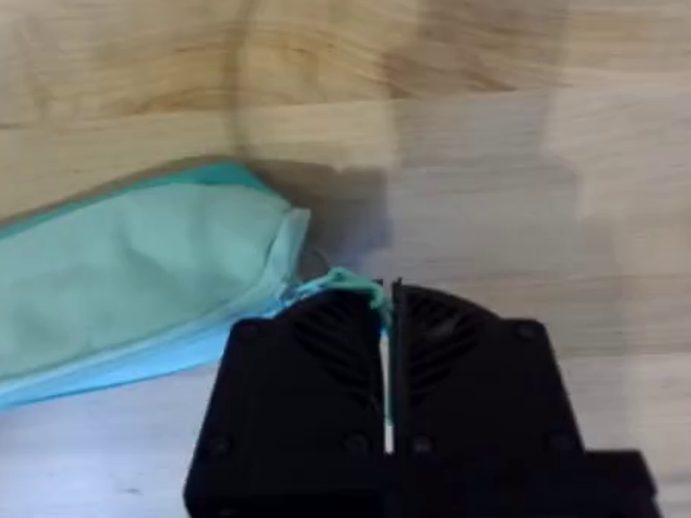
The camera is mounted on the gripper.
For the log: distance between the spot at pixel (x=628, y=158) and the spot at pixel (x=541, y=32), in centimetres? 7.0 cm.
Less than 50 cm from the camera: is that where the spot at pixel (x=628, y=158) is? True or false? True.
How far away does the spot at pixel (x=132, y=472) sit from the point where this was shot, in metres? 0.333 m.
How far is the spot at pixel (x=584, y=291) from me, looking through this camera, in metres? 0.273 m.
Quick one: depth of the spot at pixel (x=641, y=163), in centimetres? 24.8 cm.
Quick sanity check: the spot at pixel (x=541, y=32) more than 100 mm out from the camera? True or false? True.
